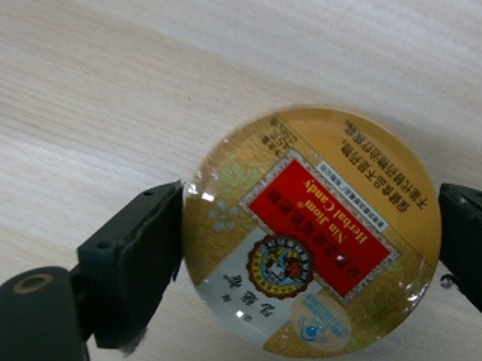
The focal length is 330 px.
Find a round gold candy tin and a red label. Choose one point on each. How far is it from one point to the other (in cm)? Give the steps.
Round gold candy tin: pixel (311, 223), depth ≈ 8.7 cm
Red label: pixel (295, 206), depth ≈ 8.7 cm
Offset across the image ≈ 0.6 cm
Depth offset = 8.7 − 8.7 = 0.0 cm
Total distance = √(offset across the image² + depth offset²) = √(0.6² + 0.0²) = 0.6 cm
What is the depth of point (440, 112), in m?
0.11
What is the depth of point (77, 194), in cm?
11.3
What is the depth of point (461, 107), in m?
0.11
